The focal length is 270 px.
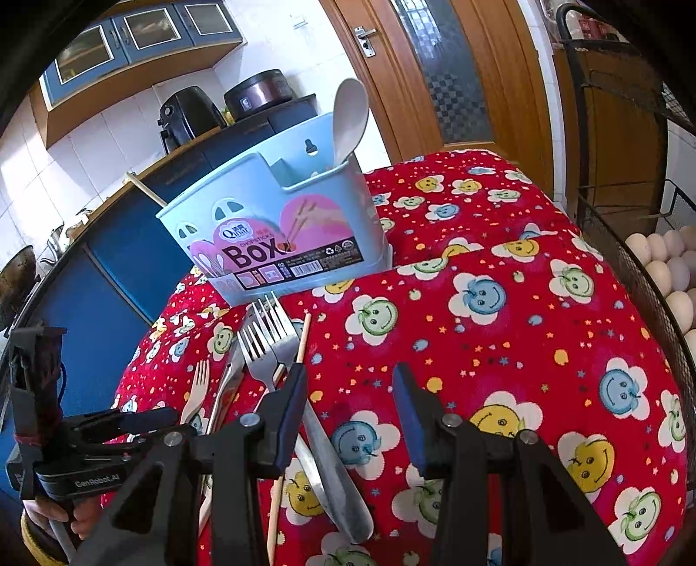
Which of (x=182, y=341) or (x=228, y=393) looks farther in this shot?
(x=182, y=341)

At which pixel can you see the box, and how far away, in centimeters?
(279, 235), 19.4 centimeters

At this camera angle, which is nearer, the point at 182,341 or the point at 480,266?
the point at 480,266

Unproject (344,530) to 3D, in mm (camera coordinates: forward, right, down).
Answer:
(95, -2, 111)

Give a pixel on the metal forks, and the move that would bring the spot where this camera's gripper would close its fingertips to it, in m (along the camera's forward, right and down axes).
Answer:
(266,344), offset (0.077, -0.068, -0.003)

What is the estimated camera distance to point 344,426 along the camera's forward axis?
5.55 inches

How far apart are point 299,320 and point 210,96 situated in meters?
1.65

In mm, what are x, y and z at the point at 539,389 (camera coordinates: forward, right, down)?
(105, 96, 44)

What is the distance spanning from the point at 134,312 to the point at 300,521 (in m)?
0.68

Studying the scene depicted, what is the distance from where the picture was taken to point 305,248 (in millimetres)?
204

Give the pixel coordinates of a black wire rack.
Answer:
(631,183)

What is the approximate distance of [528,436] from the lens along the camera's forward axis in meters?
0.06

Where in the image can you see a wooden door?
(435, 65)

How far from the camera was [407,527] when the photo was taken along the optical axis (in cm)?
8.9

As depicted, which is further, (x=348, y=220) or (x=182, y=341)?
(x=182, y=341)

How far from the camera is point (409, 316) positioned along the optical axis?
6.83 inches

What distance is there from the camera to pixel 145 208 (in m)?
0.53

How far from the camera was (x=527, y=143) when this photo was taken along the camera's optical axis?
88.5cm

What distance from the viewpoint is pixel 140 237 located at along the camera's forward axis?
526mm

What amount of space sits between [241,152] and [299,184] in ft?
2.80

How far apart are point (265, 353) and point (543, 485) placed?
197mm
